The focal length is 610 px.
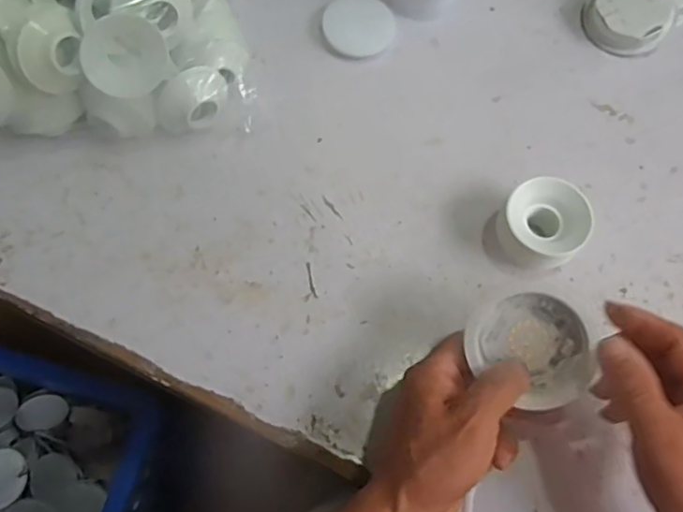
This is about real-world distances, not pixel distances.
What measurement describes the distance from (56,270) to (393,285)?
0.24 metres

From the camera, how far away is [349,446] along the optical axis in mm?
401

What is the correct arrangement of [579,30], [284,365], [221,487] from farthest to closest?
[221,487]
[579,30]
[284,365]

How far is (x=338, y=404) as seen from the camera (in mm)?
411

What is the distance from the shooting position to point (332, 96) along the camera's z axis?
1.611 ft

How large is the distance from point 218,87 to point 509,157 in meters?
0.23

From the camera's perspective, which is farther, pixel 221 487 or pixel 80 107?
pixel 221 487

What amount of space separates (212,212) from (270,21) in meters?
0.18

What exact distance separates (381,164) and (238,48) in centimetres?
14.1

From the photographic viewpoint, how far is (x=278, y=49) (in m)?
0.51

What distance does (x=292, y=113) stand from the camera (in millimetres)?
482

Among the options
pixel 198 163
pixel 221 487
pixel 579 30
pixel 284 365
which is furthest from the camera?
pixel 221 487

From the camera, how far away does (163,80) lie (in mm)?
424

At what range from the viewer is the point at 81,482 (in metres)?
0.92

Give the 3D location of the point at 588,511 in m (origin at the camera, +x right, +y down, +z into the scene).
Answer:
(0.154, 0.158, 0.397)

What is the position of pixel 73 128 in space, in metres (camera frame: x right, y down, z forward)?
(-0.203, -0.097, 0.451)

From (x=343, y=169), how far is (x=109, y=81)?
18.1 centimetres

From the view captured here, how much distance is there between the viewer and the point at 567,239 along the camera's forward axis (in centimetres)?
41.6

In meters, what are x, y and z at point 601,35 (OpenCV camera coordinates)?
(0.219, -0.188, 0.511)

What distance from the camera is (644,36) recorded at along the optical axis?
1.628 feet

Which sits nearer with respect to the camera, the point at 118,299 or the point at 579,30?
the point at 118,299

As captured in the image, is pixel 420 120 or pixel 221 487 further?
pixel 221 487

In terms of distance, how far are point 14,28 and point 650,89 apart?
485mm
